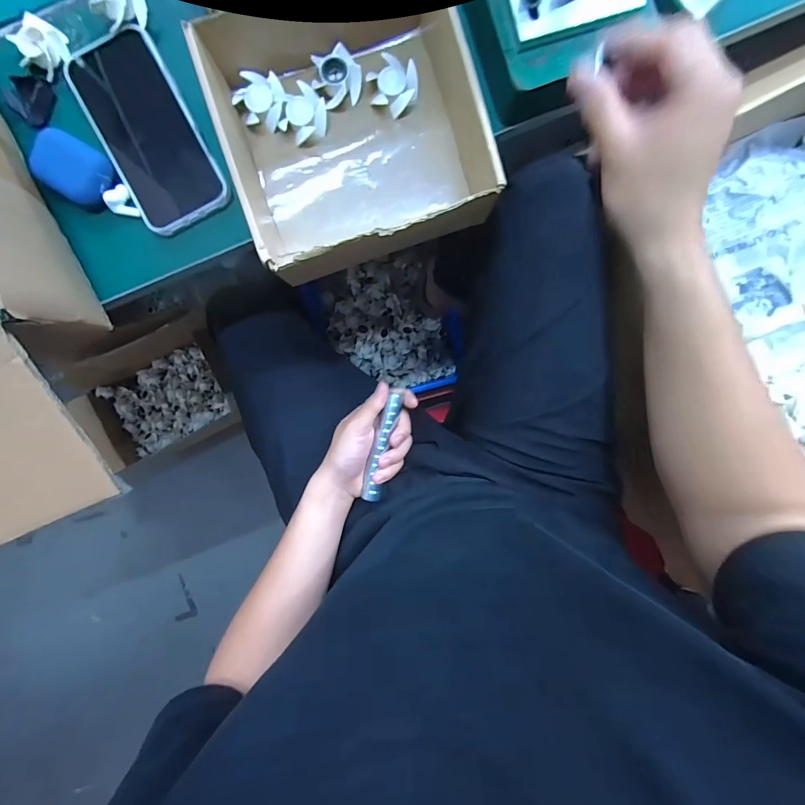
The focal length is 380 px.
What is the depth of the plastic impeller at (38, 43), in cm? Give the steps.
Opposite edges: (19, 23), (68, 61)
True size ~ 5.5 cm
Apparent size = sqrt((68 - 19)**2 + (61 - 23)**2) = 62 px
Depth = focal length * true size / apparent size = 380 * 5.5 / 62 = 33.7 cm
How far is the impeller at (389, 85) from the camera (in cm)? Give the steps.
Opposite edges: (392, 54), (393, 118)
True size ~ 5.7 cm
Apparent size = sqrt((393 - 392)**2 + (118 - 54)**2) = 64 px
Depth = focal length * true size / apparent size = 380 * 5.7 / 64 = 33.8 cm
